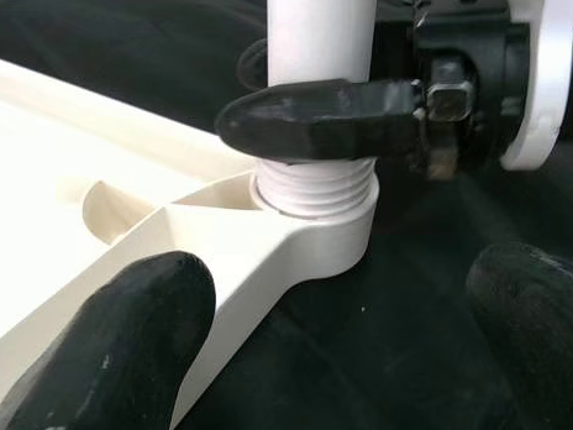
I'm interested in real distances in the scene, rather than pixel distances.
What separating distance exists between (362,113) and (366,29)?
0.029 metres

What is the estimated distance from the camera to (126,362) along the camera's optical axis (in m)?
0.065

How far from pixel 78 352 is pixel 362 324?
160mm

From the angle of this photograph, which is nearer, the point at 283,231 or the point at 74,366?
the point at 74,366

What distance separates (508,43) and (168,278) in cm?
11.9

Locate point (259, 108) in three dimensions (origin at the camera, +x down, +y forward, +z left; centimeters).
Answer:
(-3.4, 16.1, 0.8)

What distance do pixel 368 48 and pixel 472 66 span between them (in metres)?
0.036

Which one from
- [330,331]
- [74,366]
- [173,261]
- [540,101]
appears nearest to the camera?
[74,366]

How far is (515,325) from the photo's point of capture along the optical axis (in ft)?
0.269

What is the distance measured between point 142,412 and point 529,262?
0.211 feet

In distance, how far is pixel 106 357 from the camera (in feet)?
0.207

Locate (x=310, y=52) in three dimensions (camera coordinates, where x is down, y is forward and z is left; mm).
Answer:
(-51, 160, -8)

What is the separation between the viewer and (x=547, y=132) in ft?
0.481

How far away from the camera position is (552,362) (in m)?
0.072

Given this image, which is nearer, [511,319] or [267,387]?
[511,319]

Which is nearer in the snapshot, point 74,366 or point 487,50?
point 74,366

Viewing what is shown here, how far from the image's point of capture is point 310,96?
0.157 metres

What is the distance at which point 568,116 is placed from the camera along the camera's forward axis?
0.152 metres

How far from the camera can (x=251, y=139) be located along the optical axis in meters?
0.167

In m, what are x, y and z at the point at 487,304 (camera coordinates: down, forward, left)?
(0.017, 0.091, -0.037)

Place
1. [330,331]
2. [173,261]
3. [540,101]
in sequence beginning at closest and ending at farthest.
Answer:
1. [173,261]
2. [540,101]
3. [330,331]

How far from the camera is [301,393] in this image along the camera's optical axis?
0.186 meters

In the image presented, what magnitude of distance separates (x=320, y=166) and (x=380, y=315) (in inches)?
2.98
